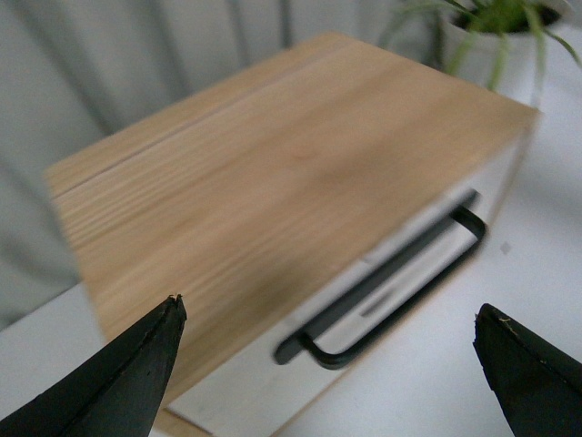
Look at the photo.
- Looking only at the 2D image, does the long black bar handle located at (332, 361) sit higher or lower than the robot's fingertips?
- lower
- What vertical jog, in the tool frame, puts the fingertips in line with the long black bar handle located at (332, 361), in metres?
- down: 0.119 m
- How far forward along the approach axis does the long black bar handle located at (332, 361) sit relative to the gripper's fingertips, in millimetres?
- around 76 mm
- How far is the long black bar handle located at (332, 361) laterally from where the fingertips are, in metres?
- right: 0.017 m
